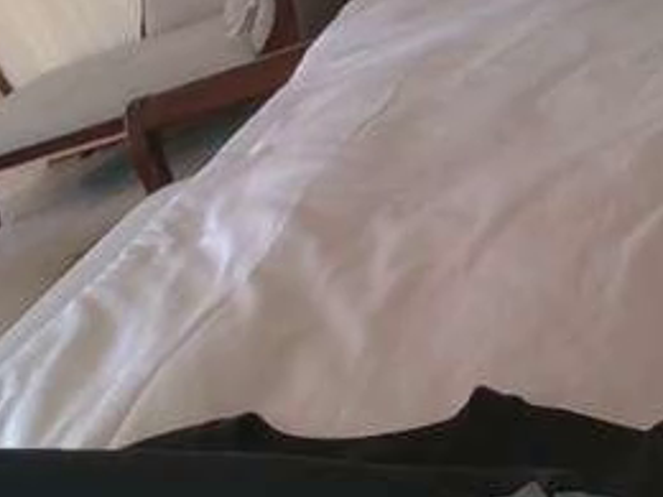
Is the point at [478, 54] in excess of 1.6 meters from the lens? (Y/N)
N

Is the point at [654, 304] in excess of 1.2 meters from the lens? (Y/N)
N

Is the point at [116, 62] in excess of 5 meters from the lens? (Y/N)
N

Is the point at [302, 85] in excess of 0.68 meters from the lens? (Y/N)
Y

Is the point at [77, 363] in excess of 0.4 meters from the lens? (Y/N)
Y

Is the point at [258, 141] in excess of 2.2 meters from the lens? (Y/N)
N

